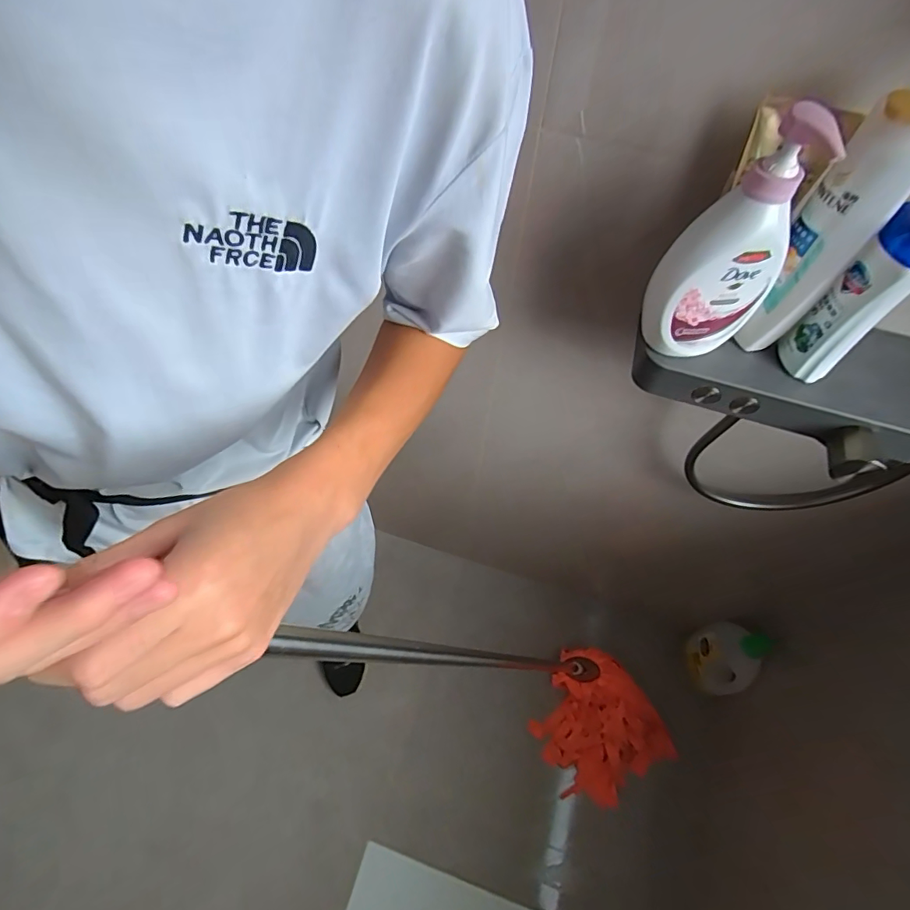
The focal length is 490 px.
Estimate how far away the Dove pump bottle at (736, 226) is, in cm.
41.1
